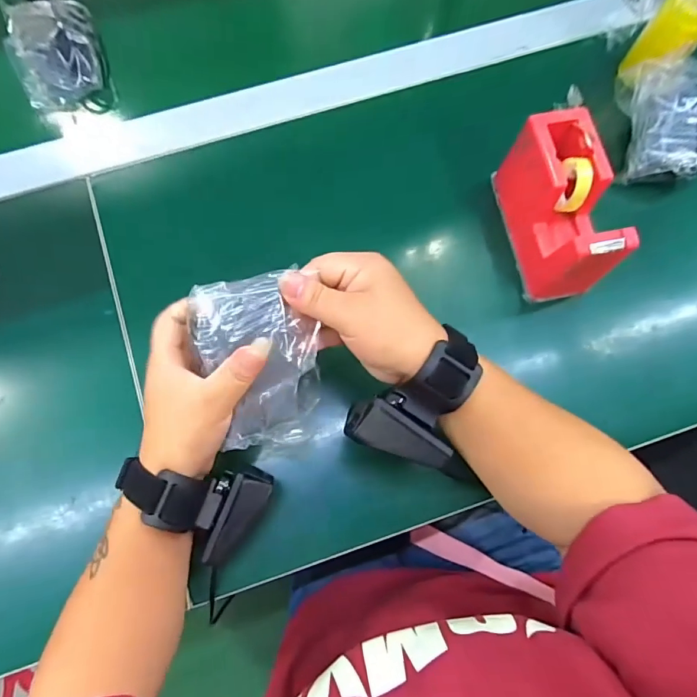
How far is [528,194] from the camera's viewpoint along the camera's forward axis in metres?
0.39

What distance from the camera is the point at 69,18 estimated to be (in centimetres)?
46.7

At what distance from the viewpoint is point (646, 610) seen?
0.756 ft

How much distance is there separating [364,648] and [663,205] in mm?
588

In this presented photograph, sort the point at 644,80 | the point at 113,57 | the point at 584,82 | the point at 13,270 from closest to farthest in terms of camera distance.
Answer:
the point at 13,270 < the point at 644,80 < the point at 584,82 < the point at 113,57

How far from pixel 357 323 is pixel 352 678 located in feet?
0.73

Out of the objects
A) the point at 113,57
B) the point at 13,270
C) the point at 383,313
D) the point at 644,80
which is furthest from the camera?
the point at 113,57

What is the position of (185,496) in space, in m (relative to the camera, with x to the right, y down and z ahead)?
(-0.106, 0.095, 0.264)

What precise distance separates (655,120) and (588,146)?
129 mm

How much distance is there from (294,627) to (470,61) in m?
0.62

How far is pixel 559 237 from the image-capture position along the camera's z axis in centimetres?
39.0

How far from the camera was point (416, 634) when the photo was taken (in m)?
0.28

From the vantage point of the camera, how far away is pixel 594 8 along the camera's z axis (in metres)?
0.52

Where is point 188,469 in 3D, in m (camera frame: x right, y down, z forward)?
(-0.102, 0.077, 0.263)

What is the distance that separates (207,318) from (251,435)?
0.289 ft

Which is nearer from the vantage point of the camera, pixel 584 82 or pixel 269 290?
pixel 269 290

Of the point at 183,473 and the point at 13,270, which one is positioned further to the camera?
the point at 13,270

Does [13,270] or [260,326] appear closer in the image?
[260,326]

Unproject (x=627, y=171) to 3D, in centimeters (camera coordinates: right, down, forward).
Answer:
(25.9, -16.4, 44.5)

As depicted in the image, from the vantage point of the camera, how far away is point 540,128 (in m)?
0.37

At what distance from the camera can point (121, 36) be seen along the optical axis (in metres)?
0.70

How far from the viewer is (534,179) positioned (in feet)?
1.25

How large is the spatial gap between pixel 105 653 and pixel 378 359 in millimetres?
243
